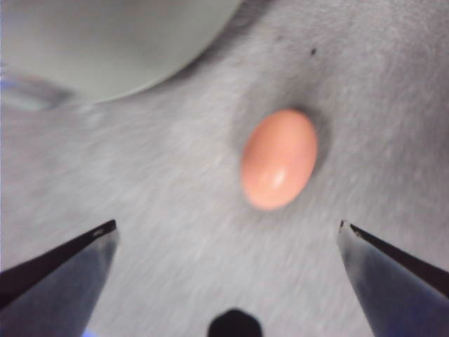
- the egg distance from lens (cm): 17.7
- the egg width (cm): 4.2
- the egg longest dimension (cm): 6.2
